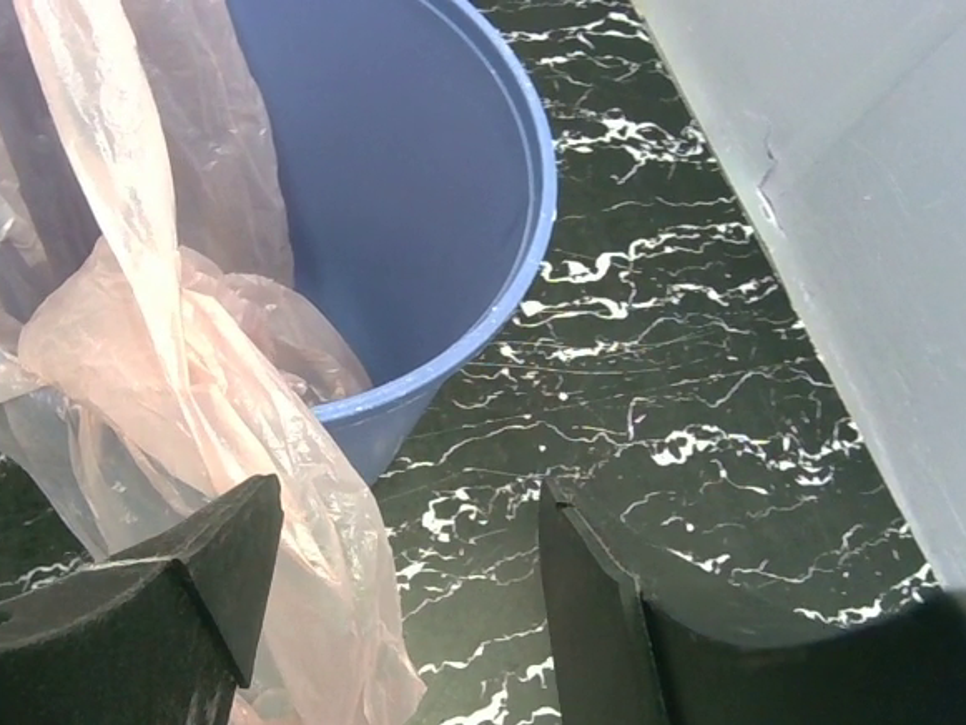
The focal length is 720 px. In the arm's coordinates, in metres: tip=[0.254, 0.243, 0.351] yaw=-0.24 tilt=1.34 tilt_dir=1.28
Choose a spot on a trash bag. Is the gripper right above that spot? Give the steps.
Trash bag: pixel (45, 170)
Spot straight below the gripper: (375, 547)
Gap right in the image ≈ -0.138 m
Gap up in the image ≈ 0.179 m
Image right, in the arm's axes = (cos(yaw), sin(yaw)) = (cos(-0.24), sin(-0.24)) = (0.971, -0.238)
Image up, in the arm's axes = (-sin(yaw), cos(yaw)) = (0.238, 0.971)
Move = gap right * image right + gap up * image up = -0.138 * (0.971, -0.238) + 0.179 * (0.238, 0.971) = (-0.091, 0.207) m
New position = tip + move = (0.254, 0.243) + (-0.091, 0.207) = (0.163, 0.450) m
Length of the move = sqrt((-0.091)^2 + 0.207^2) = 0.226 m
Lined up (within 0.02 m)? 0.226 >= 0.02, so no
